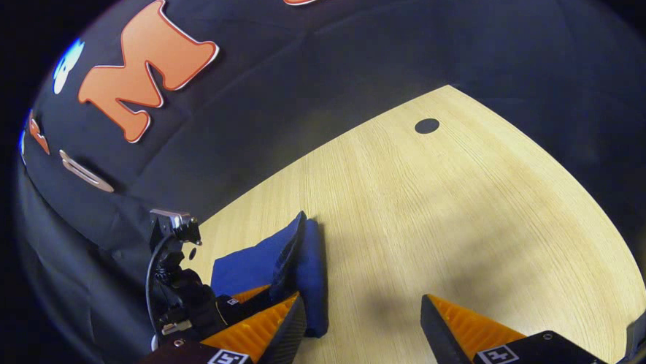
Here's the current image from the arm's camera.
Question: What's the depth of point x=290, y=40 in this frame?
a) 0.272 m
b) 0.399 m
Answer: b

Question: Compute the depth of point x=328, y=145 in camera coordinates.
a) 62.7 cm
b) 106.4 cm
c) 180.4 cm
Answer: a

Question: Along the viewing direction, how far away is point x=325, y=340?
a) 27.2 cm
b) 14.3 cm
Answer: a

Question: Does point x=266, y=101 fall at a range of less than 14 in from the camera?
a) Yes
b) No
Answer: b

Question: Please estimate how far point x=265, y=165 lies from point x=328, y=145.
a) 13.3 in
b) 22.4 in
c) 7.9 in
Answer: c

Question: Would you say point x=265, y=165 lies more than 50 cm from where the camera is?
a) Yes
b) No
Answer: a

